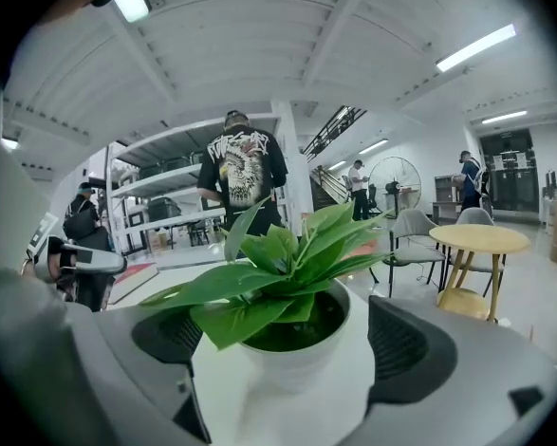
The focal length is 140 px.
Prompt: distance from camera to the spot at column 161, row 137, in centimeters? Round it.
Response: I'd estimate 109 centimeters.

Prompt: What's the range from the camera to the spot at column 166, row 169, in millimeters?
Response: Roughly 1204 millimeters from the viewpoint.

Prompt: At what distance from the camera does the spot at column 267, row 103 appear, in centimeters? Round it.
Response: Depth: 196 centimeters.

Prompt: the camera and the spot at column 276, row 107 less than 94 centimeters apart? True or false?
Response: False.

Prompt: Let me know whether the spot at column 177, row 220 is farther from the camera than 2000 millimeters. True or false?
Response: False.

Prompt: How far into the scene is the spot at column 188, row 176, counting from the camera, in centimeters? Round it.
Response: It's 127 centimeters away.

